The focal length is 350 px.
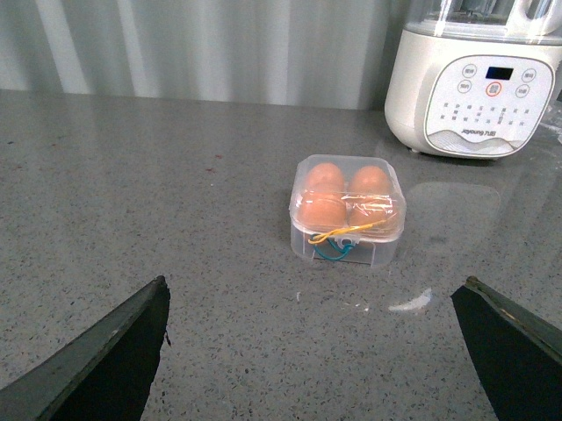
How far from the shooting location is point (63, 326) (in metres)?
0.242

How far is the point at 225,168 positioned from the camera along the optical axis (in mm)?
468

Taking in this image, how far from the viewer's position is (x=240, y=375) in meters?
0.217

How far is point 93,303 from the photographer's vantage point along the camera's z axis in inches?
10.29

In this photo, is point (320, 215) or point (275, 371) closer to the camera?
point (275, 371)

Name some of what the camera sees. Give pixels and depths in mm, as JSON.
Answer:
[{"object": "box", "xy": [348, 210], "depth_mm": 303}]

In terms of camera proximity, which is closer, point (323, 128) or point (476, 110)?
point (476, 110)

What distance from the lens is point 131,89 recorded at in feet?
2.482

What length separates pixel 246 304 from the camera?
0.267m

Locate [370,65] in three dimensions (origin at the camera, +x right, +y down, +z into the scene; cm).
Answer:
(18.0, -30.3, 70.0)

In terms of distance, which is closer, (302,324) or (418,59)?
(302,324)

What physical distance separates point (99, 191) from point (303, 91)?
1.579ft

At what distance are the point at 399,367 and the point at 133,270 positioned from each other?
8.60 inches

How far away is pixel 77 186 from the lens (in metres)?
0.411

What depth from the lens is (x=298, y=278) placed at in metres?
0.295

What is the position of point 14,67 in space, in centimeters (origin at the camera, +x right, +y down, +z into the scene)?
(-57.2, -32.1, 74.8)

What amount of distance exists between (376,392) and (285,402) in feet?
0.182

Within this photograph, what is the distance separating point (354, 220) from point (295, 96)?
20.18 inches
